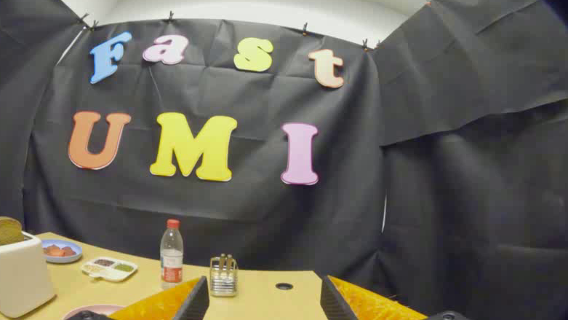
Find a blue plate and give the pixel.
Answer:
(62, 251)

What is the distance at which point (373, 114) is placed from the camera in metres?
1.144

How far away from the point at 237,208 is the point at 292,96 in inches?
25.49

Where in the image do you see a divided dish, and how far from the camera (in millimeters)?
[110, 268], 492 millimeters

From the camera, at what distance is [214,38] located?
1.051 metres

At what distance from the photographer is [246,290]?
1.845 feet

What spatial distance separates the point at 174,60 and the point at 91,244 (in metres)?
1.080

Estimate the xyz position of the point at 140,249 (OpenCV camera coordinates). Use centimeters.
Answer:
(-60.9, 42.4, 78.2)

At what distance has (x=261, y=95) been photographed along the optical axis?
42.28 inches

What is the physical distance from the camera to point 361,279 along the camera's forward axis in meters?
1.000

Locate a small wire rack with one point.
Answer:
(223, 275)

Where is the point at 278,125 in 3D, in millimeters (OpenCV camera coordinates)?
(-26, -180, 1063)

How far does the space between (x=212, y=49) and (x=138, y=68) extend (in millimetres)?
395

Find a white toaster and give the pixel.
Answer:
(10,273)

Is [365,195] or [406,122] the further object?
[365,195]

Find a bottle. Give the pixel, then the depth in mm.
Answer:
(171, 254), 497 mm

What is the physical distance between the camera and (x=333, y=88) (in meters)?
1.152

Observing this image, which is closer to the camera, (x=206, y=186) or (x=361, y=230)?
(x=206, y=186)

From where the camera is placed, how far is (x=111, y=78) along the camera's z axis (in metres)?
0.872

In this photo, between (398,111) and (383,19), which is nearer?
(398,111)

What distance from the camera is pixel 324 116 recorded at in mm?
1101

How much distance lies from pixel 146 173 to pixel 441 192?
118.5 centimetres
